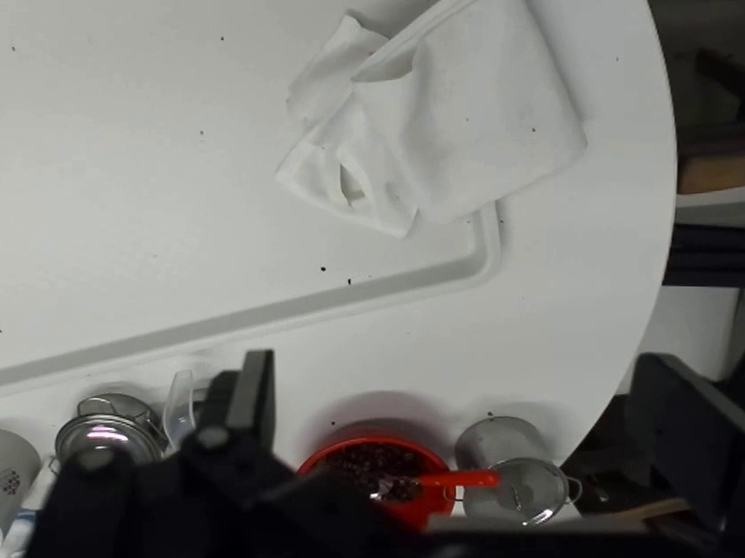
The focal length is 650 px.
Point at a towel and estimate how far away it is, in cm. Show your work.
Pixel: (459, 107)
Opposite edges: (289, 151), (561, 67)
Size in the image = sqrt((561 - 289)^2 + (151 - 67)^2) = 285 px
Physical size: about 20.5 cm
Distance = focal length * physical size / size in the image = 650 * 20.5 / 285 = 46.8 cm
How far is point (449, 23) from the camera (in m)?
0.412
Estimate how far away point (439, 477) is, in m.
0.614
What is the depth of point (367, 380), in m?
0.633
